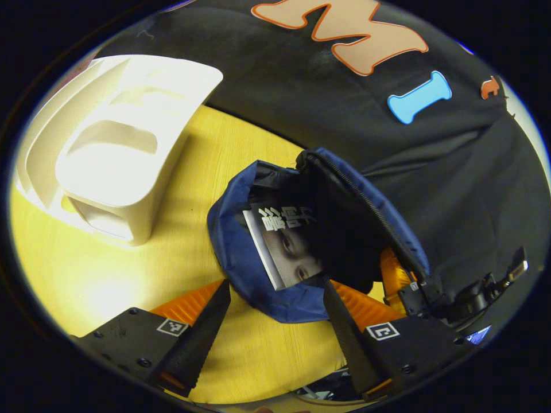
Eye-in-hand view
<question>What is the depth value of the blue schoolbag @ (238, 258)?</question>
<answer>That's 25.1cm.</answer>
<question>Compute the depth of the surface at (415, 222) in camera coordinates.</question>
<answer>The surface at (415, 222) sits about 49.7cm away.</answer>
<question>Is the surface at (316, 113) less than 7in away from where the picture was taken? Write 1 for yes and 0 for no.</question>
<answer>0</answer>
